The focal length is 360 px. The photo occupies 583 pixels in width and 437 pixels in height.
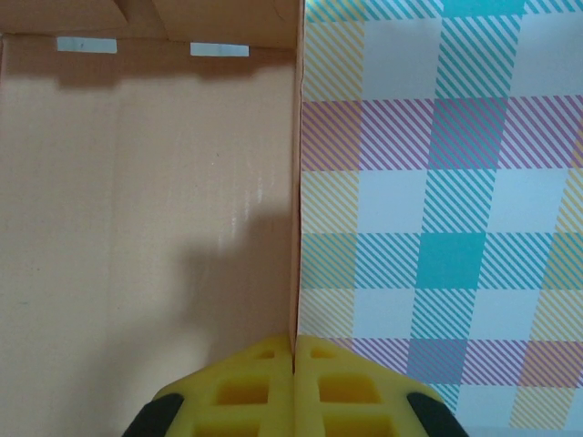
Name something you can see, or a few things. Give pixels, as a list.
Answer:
- card panel [147,201]

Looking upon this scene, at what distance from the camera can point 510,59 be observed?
418 mm

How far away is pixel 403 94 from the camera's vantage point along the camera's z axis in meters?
0.436

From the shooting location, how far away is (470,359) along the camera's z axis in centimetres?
56.1

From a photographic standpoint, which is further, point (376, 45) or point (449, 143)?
point (449, 143)

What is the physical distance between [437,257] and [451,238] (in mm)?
32

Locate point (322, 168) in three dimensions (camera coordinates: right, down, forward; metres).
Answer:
(0.047, -0.067, 0.470)

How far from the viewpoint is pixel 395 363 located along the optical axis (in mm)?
570

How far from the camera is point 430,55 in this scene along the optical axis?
1.378 feet

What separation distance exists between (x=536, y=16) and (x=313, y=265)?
1.313 ft

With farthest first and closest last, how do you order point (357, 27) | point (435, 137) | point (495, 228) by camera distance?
1. point (495, 228)
2. point (435, 137)
3. point (357, 27)

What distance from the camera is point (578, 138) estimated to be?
444 mm

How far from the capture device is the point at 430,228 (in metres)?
0.492

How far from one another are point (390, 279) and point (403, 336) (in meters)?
0.105

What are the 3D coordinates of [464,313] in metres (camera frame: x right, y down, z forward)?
(0.266, 0.141, 0.534)

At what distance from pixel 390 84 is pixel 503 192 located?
21.0 centimetres

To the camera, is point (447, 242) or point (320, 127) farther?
point (447, 242)

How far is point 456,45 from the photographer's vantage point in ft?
1.364
